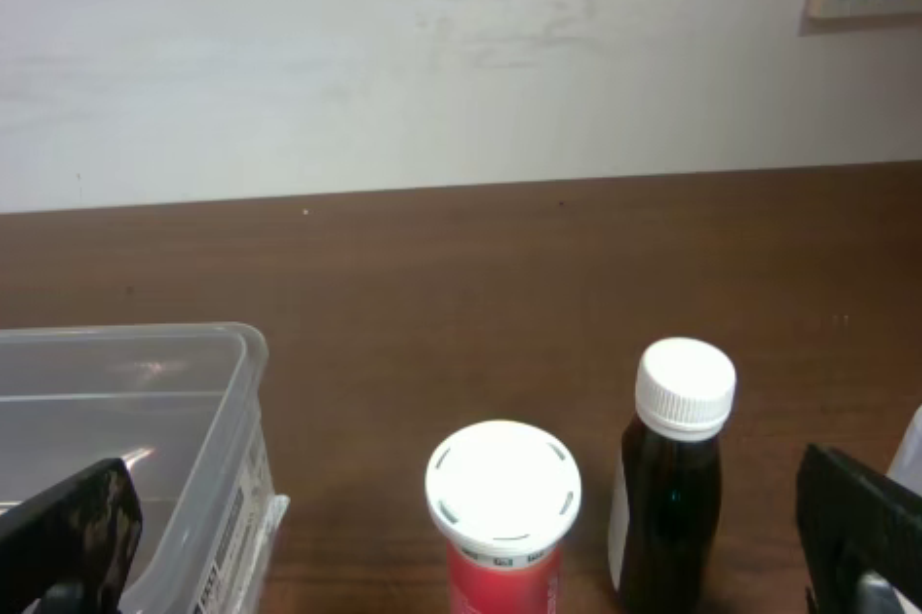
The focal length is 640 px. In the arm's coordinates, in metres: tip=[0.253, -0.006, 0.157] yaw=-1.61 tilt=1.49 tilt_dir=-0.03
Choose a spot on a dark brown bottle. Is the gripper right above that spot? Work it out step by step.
Dark brown bottle: pixel (669, 480)
Spot straight below the gripper: below the image
Error right in the image: about 0.071 m
Error up in the image: about 0.082 m
Image right, in the arm's axes = (cos(yaw), sin(yaw)) = (cos(-1.61), sin(-1.61)) = (-0.039, -0.999)
Image up, in the arm's axes = (-sin(yaw), cos(yaw)) = (0.999, -0.039)
Move = error right * image right + error up * image up = 0.071 * (-0.039, -0.999) + 0.082 * (0.999, -0.039) = (0.079, -0.074) m
Target = tip + move = (0.253, -0.006) + (0.079, -0.074) = (0.332, -0.080) m
Length of the move = sqrt(0.079^2 + (-0.074)^2) = 0.108 m
Lined up (within 0.02 m)? 0.108 >= 0.02, so no
